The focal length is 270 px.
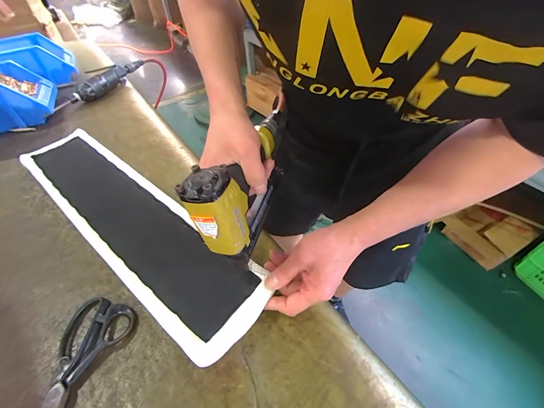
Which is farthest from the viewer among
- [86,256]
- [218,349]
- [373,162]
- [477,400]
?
[477,400]

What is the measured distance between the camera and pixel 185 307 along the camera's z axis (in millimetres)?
330

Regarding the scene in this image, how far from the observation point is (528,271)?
3.600 ft

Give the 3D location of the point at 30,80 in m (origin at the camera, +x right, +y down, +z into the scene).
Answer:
(-0.631, -0.321, 0.716)

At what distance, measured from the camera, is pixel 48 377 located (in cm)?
31.2

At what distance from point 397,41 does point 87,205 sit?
1.569 feet

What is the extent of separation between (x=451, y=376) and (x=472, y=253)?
55.8 centimetres

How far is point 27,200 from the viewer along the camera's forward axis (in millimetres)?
508

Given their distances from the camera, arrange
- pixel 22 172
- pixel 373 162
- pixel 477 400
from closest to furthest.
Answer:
pixel 373 162 → pixel 22 172 → pixel 477 400

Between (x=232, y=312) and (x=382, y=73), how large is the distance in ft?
0.982

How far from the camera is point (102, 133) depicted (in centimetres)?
64.4

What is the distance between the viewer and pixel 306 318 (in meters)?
0.348

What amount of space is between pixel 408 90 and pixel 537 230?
53.45 inches

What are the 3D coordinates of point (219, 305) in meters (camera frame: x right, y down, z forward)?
(-0.063, 0.122, 0.330)

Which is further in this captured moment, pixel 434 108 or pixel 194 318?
pixel 194 318

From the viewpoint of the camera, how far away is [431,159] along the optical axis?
334 millimetres

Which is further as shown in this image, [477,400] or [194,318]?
[477,400]

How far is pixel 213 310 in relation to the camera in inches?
12.84

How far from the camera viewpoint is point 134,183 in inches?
18.81

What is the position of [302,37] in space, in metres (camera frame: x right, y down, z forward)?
(0.027, -0.146, 0.240)

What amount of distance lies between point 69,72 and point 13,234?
63.0 centimetres

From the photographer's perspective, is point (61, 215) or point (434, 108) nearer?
point (434, 108)

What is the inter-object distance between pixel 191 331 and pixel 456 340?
3.547ft
